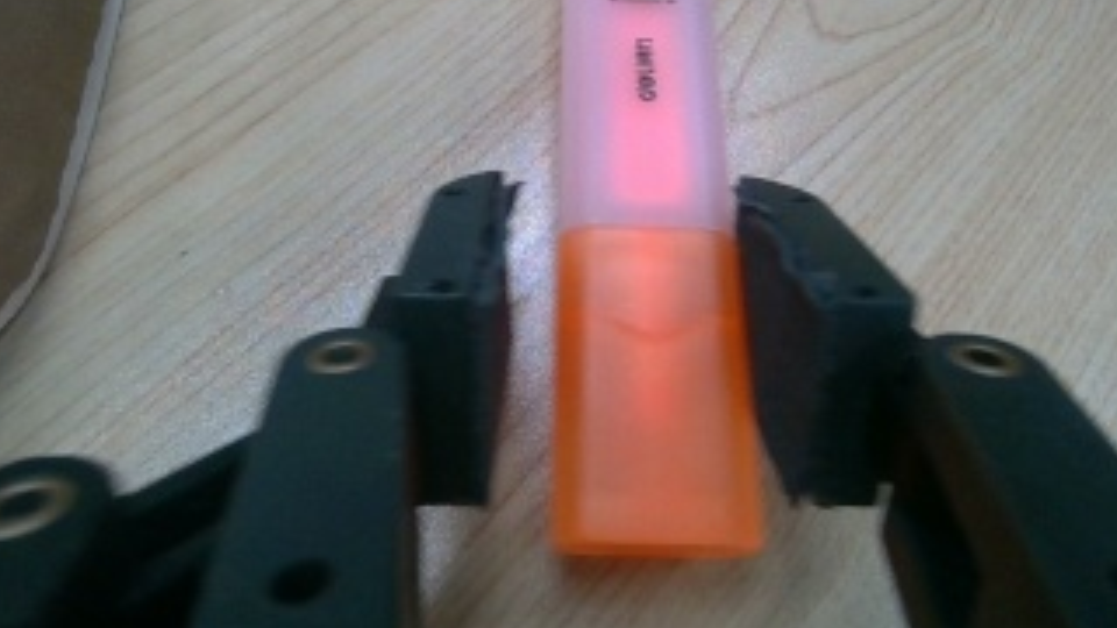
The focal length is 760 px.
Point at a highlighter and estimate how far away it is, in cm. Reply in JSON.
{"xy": [657, 497], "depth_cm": 8.5}
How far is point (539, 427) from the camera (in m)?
0.104
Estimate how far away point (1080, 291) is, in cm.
11.8
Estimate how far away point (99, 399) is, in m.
0.103
